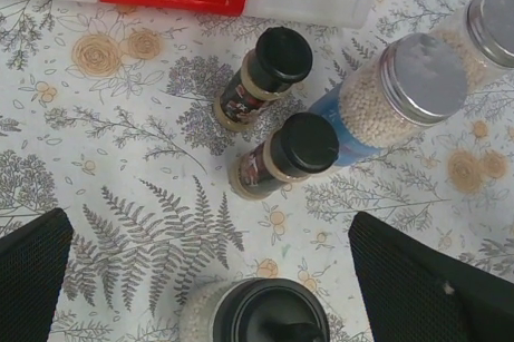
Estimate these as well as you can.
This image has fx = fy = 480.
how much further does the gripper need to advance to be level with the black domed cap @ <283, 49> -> 7.1 in
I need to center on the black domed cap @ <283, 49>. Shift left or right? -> right
